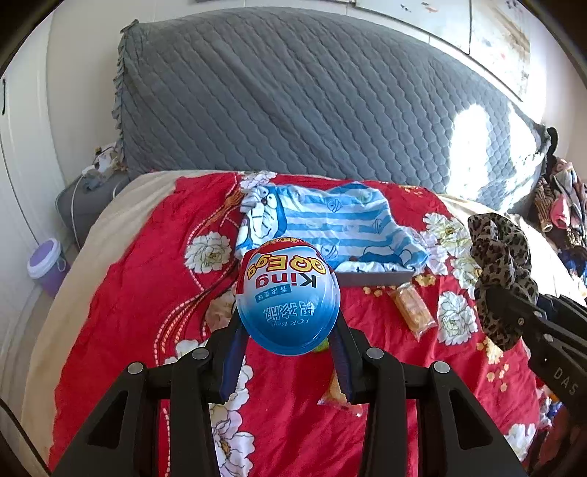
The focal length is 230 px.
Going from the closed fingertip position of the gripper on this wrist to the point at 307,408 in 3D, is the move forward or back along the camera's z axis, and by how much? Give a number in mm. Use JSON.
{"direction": "forward", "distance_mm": 96}

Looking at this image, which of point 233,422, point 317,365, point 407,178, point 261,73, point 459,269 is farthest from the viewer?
point 407,178

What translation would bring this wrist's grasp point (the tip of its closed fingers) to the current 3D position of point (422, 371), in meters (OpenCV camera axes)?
(0.050, 0.011, -0.066)

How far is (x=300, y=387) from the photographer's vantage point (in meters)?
0.248

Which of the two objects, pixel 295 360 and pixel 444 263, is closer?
pixel 295 360

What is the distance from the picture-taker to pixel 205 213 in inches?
18.72

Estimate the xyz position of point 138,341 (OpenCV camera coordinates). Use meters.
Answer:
(-0.223, 0.136, 0.258)

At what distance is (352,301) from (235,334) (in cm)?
29.5

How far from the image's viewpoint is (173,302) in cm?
31.4

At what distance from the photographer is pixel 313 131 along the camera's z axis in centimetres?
63.5

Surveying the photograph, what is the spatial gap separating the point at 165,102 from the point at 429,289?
93.6 cm

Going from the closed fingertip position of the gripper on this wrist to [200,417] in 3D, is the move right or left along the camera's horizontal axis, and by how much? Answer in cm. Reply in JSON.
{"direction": "left", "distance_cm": 2.5}

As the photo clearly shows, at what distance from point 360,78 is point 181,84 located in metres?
0.581

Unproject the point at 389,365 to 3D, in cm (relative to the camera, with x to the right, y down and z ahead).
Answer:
(3.5, 4.1, 6.6)

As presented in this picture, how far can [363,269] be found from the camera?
0.350m

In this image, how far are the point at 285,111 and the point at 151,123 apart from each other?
1.646 ft

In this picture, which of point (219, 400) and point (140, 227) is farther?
point (140, 227)

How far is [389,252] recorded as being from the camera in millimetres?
402

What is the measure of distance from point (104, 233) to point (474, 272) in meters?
0.884

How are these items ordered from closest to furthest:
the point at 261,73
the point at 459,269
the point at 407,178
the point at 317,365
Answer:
the point at 317,365 < the point at 459,269 < the point at 261,73 < the point at 407,178

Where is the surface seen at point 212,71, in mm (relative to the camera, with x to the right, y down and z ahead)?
(-250, -568, 527)

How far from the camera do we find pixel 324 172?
2.324 ft

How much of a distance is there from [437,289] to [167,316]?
460 millimetres

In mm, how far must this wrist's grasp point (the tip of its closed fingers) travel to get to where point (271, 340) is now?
45

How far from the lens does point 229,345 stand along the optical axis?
0.264 ft

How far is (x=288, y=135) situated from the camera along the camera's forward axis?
648 mm

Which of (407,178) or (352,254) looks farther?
(407,178)
